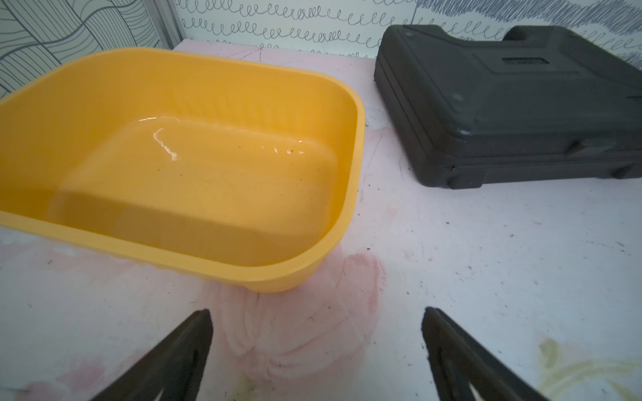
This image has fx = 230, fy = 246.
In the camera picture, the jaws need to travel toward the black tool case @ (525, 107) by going up.
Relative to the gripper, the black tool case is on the right.
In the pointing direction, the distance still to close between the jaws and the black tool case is 118 millimetres.
